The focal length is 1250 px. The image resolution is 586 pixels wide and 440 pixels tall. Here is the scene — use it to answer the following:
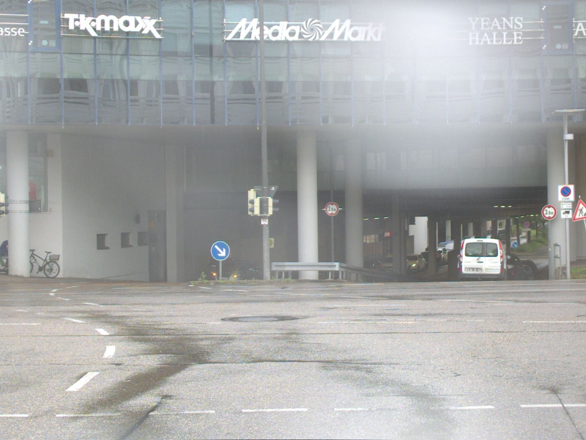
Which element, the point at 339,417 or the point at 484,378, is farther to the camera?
the point at 484,378

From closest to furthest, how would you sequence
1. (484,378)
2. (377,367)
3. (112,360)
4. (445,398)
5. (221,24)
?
(445,398), (484,378), (377,367), (112,360), (221,24)

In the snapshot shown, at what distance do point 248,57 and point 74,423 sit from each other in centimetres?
3812

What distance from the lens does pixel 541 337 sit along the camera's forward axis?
52.0 feet

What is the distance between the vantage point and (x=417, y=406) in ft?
32.2

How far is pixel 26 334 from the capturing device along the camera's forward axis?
57.4 feet

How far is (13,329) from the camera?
1845cm

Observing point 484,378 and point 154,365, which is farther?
point 154,365

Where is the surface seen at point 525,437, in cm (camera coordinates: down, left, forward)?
(145, -156, 845)

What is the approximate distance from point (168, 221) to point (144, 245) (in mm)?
3194

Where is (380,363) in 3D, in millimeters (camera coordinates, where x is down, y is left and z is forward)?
(1474, -908, 12994)

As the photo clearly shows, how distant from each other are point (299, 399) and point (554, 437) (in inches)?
103

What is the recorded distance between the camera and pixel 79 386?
37.6 feet

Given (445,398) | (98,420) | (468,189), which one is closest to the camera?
(98,420)

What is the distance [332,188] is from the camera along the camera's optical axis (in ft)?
193

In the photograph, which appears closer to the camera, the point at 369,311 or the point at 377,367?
the point at 377,367

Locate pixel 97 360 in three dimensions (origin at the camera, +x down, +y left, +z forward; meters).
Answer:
(1.52, 2.14, 13.66)

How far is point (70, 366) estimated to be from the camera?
43.0 feet

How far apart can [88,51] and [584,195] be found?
18.5 meters

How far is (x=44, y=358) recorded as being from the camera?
45.4ft

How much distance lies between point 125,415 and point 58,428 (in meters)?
0.65

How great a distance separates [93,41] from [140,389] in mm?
37081

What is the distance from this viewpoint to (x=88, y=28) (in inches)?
1764
